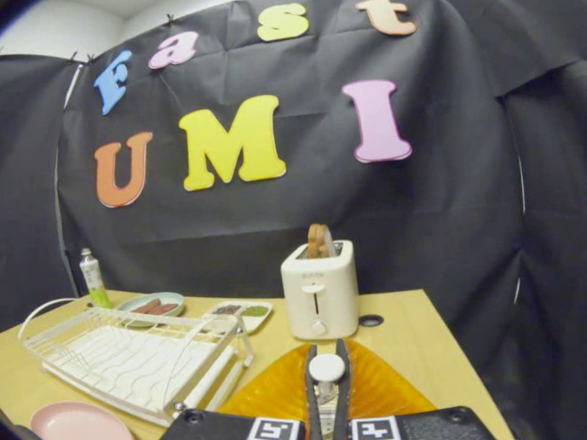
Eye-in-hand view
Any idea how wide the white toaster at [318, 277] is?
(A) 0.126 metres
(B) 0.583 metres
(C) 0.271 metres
(A) 0.126 metres
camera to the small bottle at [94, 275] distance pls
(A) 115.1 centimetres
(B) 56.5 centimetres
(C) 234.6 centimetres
(B) 56.5 centimetres
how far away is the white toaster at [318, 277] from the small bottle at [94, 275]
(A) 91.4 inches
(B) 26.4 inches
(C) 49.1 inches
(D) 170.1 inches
(B) 26.4 inches
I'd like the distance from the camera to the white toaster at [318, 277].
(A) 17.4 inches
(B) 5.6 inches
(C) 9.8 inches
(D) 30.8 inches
(A) 17.4 inches
